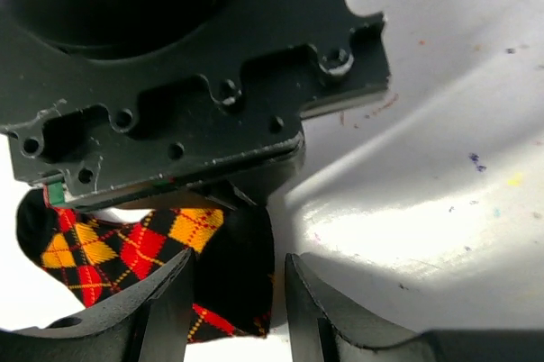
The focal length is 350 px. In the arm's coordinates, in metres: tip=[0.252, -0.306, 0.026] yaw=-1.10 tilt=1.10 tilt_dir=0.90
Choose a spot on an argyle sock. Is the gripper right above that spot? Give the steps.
Argyle sock: pixel (98, 257)
Spot straight below the gripper: (252, 259)
Offset right in the image ≈ -0.137 m
Offset up in the image ≈ -0.004 m
Image right, in the arm's axes = (cos(yaw), sin(yaw)) = (cos(-1.10), sin(-1.10)) = (0.454, -0.891)
Image up, in the arm's axes = (-sin(yaw), cos(yaw)) = (0.891, 0.454)
Move = offset right × image right + offset up × image up = -0.137 × (0.454, -0.891) + (-0.004) × (0.891, 0.454) = (-0.066, 0.120) m
Goal = tip + move = (0.252, -0.306) + (-0.066, 0.120) = (0.186, -0.186) m
Length of the move = √((-0.066)² + 0.120²) = 0.137 m
Lined up (within 0.02 m)? 0.137 ≥ 0.02, so no
